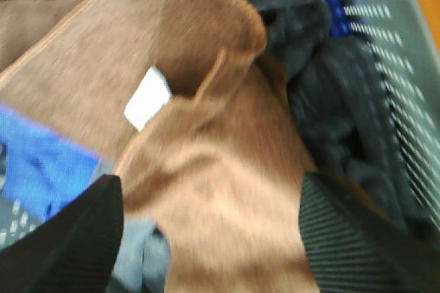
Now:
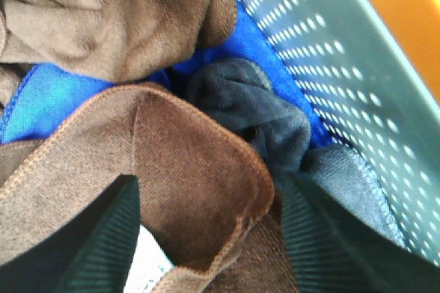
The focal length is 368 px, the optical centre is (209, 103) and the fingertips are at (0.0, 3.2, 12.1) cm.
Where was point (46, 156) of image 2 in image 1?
[89, 9]
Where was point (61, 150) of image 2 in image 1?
[102, 5]
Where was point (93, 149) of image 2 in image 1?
[129, 6]
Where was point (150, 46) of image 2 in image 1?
out of view
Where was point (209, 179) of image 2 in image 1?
[217, 42]
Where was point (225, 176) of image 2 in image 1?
[231, 40]
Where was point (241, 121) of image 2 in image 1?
[264, 2]
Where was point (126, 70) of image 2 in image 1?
out of view
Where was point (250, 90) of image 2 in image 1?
out of view
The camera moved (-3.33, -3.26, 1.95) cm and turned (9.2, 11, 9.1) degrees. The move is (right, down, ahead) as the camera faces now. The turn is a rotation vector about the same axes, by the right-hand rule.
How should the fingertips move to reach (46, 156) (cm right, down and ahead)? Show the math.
Match in image 1: (89, 9)
Lens distortion: small
Without the rotation = (89, 9) rotated by (-9.2, -11, -9.1) degrees = (-1, 91)
Parallax in y = 91 - 156 = -65 px
Pixels from centre = 91 - 103 = -12 px
Depth = (focal length · move down - pixels from centre · move ahead) / parallax = (368 · (-3.26) - (-12) · 1.95) / (-65) = (-1199.68 - (-23.4)) / (-65) = -1176.28 / (-65) = 18.1 cm
Right of the camera = (x - centre x) · depth / focal length = (46 - 209) · 18.1 / 368 = -8.0 cm
Down from the camera = (y - centre y) · depth / focal length = (156 - 103) · 18.1 / 368 = 2.6 cm
Offset = (right, down, depth) - fingertips = (-8.0, 2.6, 18.1) - (0.0, 3.2, 12.1) = (-8.0, -0.6, 6.0) cm
If I closed now, would that point be between the fingertips? no
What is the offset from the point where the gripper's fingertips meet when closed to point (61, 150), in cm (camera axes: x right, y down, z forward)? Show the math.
Match in image 1: (102, 5)
Lens distortion: small
Without the rotation = (102, 5) rotated by (-9.2, -11, -9.1) degrees = (13, 85)
Parallax in y = 85 - 150 = -65 px
Pixels from centre = 85 - 103 = -18 px
Depth = (focal length · move down - pixels from centre · move ahead) / parallax = (368 · (-3.26) - (-18) · 1.95) / (-65) = (-1199.68 - (-35.1)) / (-65) = -1164.58 / (-65) = 17.9 cm
Right of the camera = (x - centre x) · depth / focal length = (61 - 209) · 17.9 / 368 = -7.2 cm
Down from the camera = (y - centre y) · depth / focal length = (150 - 103) · 17.9 / 368 = 2.3 cm
Offset = (right, down, depth) - fingertips = (-7.2, 2.3, 17.9) - (0.0, 3.2, 12.1) = (-7.2, -0.9, 5.8) cm
If I closed now, would that point be between the fingertips? no
